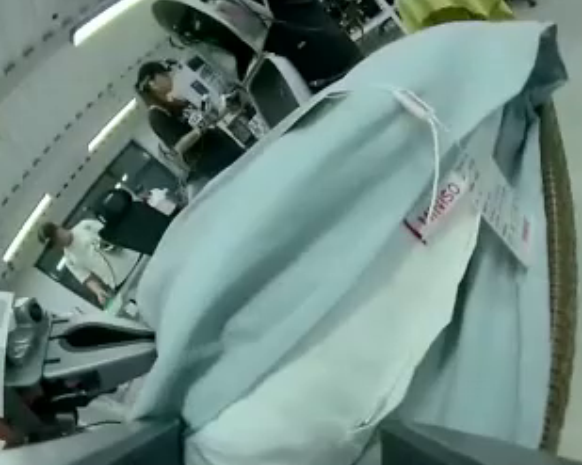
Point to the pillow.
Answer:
[307,366]

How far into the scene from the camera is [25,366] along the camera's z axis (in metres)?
0.149

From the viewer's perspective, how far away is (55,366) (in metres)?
0.164

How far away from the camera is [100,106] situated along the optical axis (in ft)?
13.302

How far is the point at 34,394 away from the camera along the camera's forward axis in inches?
5.67

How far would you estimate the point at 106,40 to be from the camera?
2.967 m
